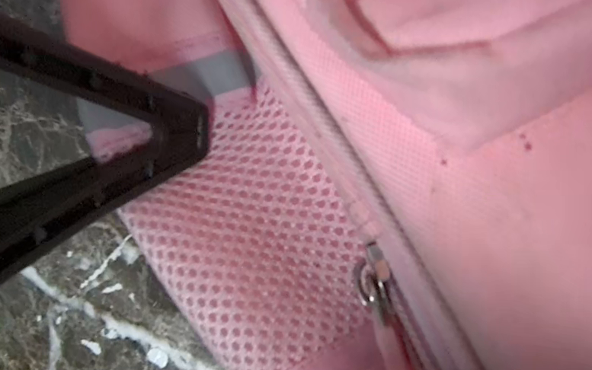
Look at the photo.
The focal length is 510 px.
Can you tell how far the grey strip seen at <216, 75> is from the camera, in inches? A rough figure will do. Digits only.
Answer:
5
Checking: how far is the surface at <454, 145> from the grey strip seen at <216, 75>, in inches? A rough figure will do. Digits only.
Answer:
3
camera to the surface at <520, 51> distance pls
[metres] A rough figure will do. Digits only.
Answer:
0.07
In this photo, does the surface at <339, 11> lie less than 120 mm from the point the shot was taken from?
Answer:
yes
